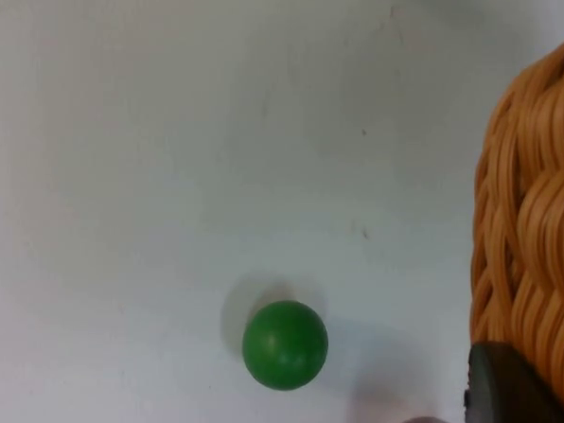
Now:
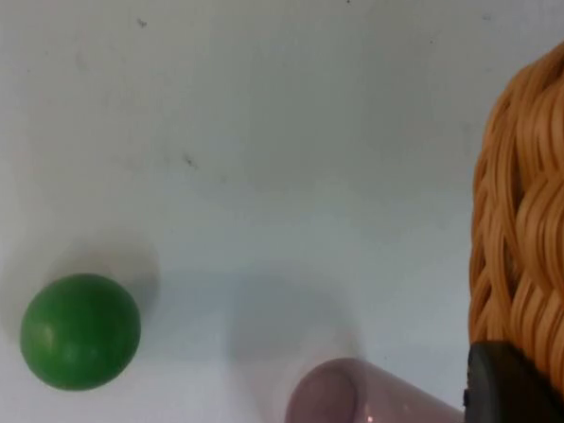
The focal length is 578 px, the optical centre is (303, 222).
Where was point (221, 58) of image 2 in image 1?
[403, 168]
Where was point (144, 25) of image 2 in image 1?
[364, 135]
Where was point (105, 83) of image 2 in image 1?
[331, 169]
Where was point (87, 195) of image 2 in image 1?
[299, 245]
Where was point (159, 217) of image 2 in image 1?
[337, 273]
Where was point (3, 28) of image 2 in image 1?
[283, 117]
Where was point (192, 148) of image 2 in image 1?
[369, 227]
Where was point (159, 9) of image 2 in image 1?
[375, 126]
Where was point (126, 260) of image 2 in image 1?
[308, 300]
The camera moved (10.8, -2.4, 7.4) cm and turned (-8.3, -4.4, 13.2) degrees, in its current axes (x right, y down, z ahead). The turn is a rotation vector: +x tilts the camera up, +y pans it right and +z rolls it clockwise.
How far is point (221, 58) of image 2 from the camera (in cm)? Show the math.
Match in image 1: (403, 168)
Lens distortion: small
Without the rotation = (403, 168) rotated by (8.3, 4.4, -13.2) degrees = (427, 53)
Shift in x = 427 - 221 = 206 px
Pixels from centre = 427 - 303 = 124 px
Depth = (focal length * move right - pixels from centre * move ahead) / shift = (578 * 10.8 - 124 * 7.4) / 206 = (6242.4 - 917.6) / 206 = 5324.8 / 206 = 25.8 cm
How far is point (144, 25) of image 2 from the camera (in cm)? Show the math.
Match in image 1: (364, 135)
Lens distortion: small
Without the rotation = (364, 135) rotated by (8.3, 4.4, -13.2) degrees = (379, 29)
Shift in x = 379 - 144 = 235 px
Pixels from centre = 379 - 303 = 76 px
Depth = (focal length * move right - pixels from centre * move ahead) / shift = (578 * 10.8 - 76 * 7.4) / 235 = (6242.4 - 562.4) / 235 = 5680 / 235 = 24.2 cm
